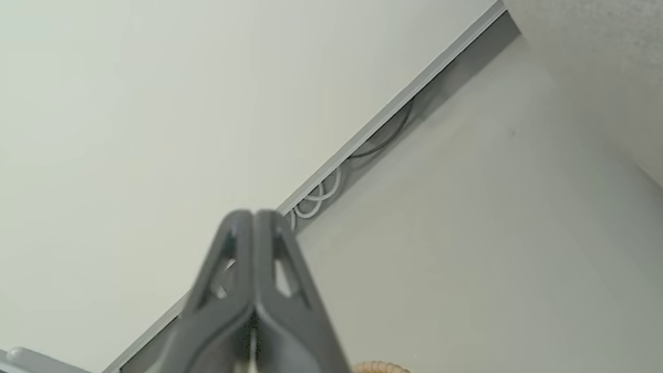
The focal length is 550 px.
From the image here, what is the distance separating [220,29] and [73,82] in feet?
0.64

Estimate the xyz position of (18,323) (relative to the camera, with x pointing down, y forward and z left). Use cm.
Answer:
(22.9, 82.7, 52.0)

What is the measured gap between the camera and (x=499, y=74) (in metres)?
0.79

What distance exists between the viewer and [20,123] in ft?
2.11

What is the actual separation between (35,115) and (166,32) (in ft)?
0.66

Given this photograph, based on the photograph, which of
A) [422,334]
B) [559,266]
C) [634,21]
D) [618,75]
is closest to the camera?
[634,21]

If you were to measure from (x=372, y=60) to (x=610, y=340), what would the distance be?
427 millimetres

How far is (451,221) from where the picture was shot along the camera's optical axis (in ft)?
2.31

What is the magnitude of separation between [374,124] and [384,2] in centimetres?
17.3

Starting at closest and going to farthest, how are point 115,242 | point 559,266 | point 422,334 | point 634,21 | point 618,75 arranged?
point 634,21 → point 618,75 → point 559,266 → point 422,334 → point 115,242

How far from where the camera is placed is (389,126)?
891mm

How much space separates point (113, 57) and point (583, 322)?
1.916 ft

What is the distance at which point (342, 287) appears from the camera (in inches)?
30.22

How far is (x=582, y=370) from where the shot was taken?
20.16 inches

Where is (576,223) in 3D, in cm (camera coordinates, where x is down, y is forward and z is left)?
(3.8, 59.3, -25.0)

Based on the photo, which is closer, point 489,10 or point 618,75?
point 618,75

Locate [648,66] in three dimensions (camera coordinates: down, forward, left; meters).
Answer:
(-0.056, 0.273, -0.147)

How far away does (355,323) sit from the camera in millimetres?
715

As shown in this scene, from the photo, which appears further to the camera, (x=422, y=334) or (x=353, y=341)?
(x=353, y=341)

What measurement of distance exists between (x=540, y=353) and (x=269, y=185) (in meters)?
0.42

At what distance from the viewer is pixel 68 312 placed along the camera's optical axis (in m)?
0.84

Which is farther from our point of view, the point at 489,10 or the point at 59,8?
the point at 489,10

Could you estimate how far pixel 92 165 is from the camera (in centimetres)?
70.5
